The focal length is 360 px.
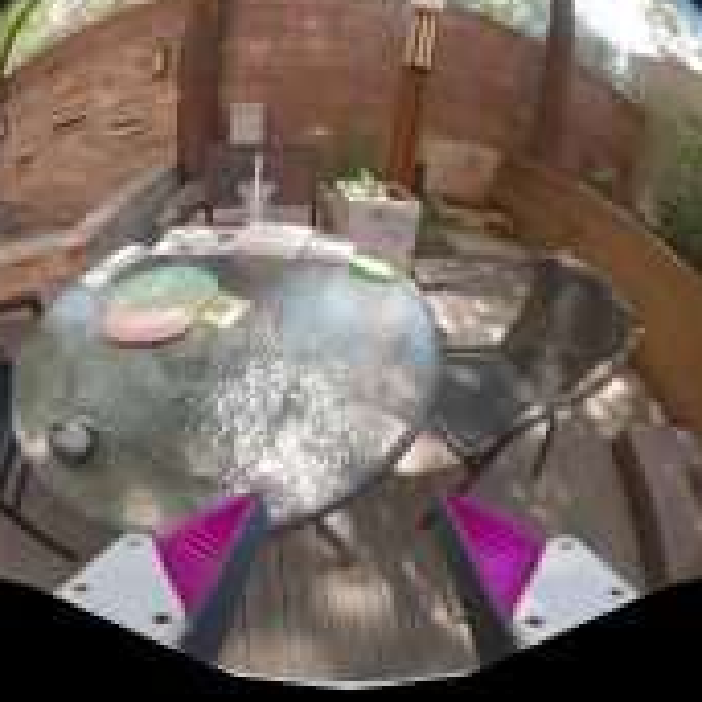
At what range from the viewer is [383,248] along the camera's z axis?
2089mm

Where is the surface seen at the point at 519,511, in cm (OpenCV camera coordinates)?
(54.4, 51.0, 98.2)

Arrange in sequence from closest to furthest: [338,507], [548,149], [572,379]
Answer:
[338,507] < [572,379] < [548,149]

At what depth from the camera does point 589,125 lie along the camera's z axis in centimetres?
286.4

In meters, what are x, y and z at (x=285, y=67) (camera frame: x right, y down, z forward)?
(-0.614, -2.693, 2.542)

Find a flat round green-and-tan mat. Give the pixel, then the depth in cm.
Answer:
(158,309), 54.4 cm

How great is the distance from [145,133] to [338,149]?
76.85 inches

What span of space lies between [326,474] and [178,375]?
10.01 inches

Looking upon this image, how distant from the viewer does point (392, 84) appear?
2779 mm

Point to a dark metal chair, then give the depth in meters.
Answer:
(556, 351), 0.932 meters

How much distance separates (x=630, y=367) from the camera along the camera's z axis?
1.68 m

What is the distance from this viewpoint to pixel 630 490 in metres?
1.01

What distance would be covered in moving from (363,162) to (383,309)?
10.695 ft

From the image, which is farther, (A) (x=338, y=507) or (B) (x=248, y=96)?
(B) (x=248, y=96)

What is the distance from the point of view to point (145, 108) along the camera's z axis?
2322mm

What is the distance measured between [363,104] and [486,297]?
230.8 cm

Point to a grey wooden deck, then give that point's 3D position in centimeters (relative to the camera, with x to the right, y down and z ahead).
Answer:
(351, 605), at (0.1, 64.9, 75.0)

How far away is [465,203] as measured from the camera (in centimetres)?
352.0

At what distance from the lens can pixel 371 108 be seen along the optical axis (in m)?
2.95

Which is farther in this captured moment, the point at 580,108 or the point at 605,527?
the point at 580,108

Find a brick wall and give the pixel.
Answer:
(281, 71)

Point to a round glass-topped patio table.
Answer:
(281, 392)
